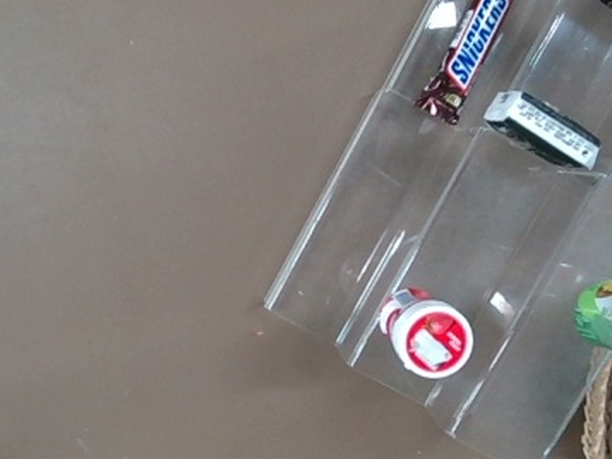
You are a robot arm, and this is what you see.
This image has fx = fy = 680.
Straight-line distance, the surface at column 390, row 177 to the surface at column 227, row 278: 17.2 cm.
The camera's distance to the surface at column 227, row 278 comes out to 61.5 cm.
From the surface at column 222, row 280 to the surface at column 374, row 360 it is 15.4 cm.
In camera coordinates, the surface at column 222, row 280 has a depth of 61.4 cm.
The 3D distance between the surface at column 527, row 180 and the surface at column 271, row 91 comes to 23.9 cm.
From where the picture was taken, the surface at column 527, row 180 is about 61.9 cm away.
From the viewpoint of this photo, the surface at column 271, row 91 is 60.2 cm away.
